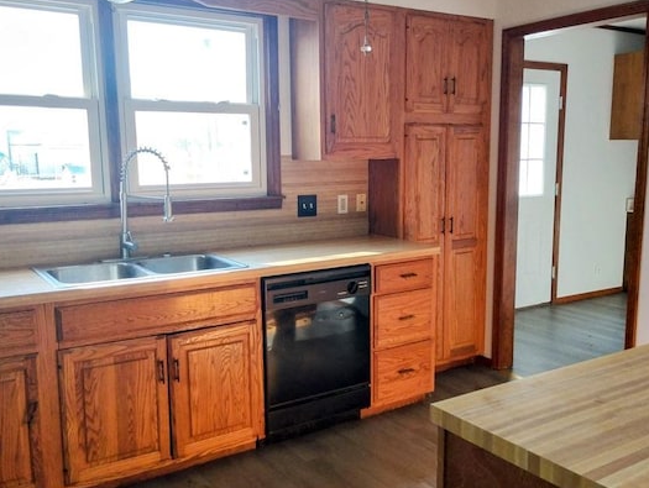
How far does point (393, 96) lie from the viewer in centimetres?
354

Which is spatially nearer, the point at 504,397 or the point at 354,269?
the point at 504,397

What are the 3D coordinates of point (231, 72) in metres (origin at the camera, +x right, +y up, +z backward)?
(-0.49, 0.90, -3.42)

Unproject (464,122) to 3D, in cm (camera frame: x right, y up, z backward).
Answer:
(84, 73, -387)

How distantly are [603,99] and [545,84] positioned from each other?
0.75m

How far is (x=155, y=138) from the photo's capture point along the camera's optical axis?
3213mm

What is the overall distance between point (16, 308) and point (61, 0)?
1.41 m

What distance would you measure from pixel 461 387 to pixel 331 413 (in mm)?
1001

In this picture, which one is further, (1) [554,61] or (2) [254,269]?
(1) [554,61]

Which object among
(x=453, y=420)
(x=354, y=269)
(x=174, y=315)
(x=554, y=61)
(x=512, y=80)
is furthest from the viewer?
(x=554, y=61)

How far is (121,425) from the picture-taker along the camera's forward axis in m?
2.58

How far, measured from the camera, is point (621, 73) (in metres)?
5.70

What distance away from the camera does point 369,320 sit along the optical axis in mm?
3239

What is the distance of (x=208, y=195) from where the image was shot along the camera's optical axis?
133 inches

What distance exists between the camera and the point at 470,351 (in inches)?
163

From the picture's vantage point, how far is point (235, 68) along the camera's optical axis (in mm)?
3435

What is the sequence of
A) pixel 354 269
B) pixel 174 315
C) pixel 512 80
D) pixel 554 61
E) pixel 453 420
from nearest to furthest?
pixel 453 420 < pixel 174 315 < pixel 354 269 < pixel 512 80 < pixel 554 61

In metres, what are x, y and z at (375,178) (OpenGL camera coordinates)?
(0.30, 0.39, -3.82)

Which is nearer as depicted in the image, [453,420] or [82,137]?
[453,420]

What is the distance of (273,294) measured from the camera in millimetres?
2884

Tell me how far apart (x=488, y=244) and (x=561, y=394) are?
113 inches

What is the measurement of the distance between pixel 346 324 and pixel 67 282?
1.30 meters

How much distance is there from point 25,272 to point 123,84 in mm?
991
